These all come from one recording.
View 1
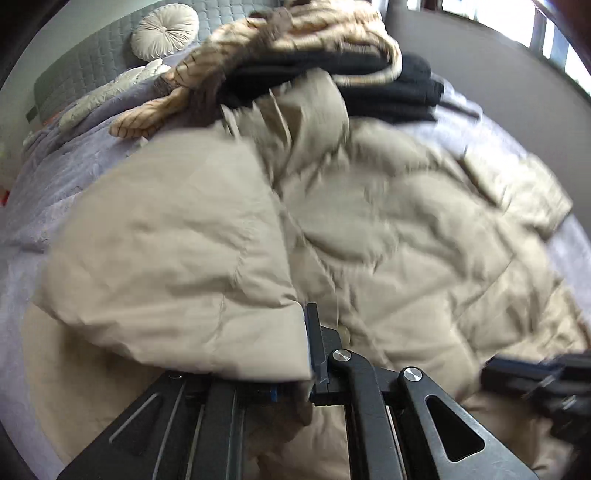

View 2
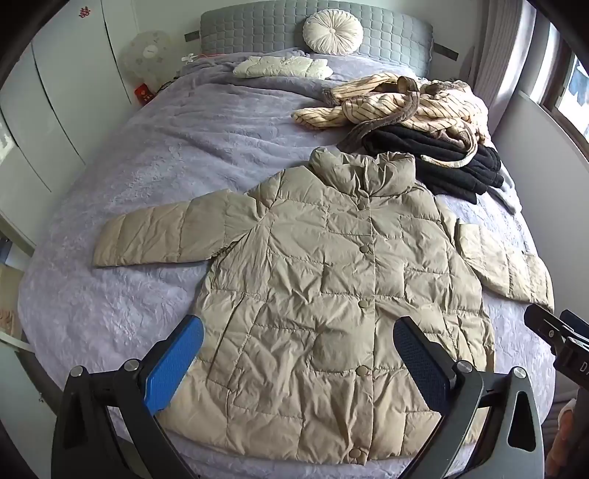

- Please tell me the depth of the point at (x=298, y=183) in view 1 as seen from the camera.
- 159 mm, roughly.
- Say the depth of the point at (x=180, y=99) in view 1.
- That's 294 mm.
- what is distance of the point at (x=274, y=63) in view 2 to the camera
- Roughly 812 mm.
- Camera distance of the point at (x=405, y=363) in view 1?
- Looks like 98 mm.
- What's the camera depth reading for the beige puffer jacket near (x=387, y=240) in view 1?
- Estimated at 137 mm.
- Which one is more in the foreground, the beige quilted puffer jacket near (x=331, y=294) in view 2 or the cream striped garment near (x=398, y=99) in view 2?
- The beige quilted puffer jacket.
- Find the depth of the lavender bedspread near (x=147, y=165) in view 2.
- Maybe 558 mm.
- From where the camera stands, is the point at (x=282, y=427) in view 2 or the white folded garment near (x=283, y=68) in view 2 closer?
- Should be the point at (x=282, y=427) in view 2.
